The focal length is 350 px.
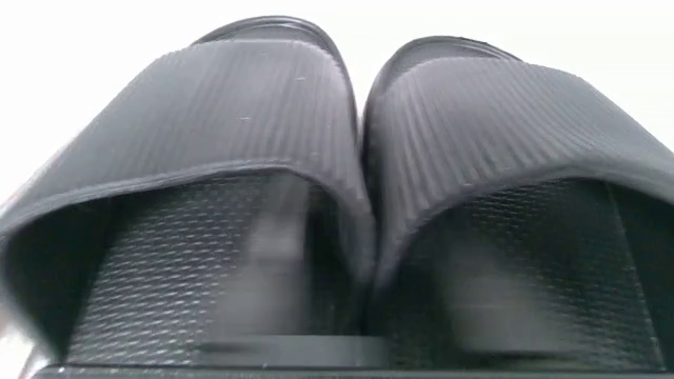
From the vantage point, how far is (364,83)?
0.681ft
